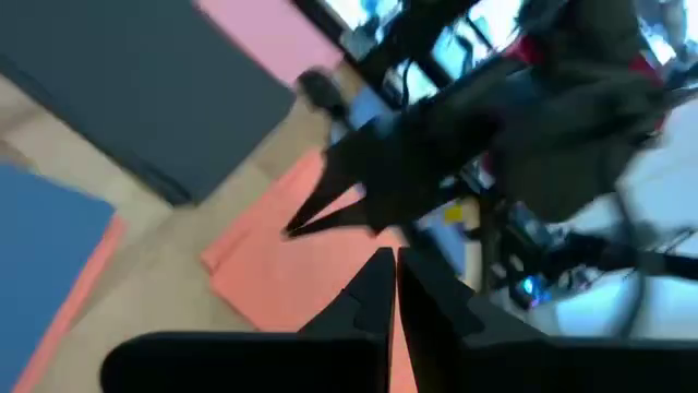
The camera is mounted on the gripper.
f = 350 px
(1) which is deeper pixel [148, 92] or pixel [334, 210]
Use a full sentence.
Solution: Between pixel [148, 92] and pixel [334, 210], the more distant from the lens is pixel [148, 92].
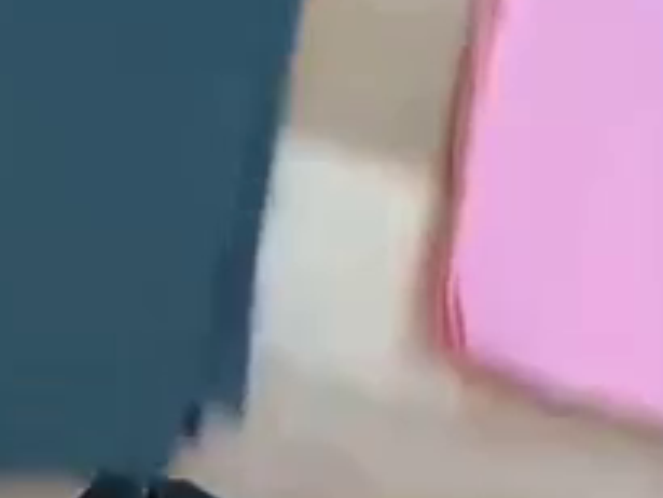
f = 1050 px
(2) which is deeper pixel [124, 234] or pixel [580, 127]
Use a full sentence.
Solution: Between pixel [124, 234] and pixel [580, 127], the more distant from the lens is pixel [580, 127].
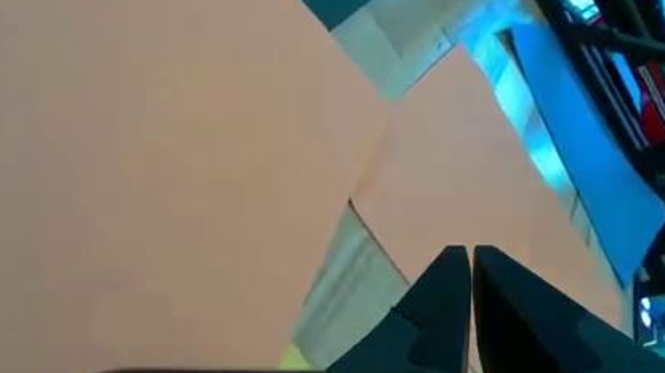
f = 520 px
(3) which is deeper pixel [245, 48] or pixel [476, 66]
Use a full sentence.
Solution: Between pixel [245, 48] and pixel [476, 66], the more distant from the lens is pixel [476, 66].
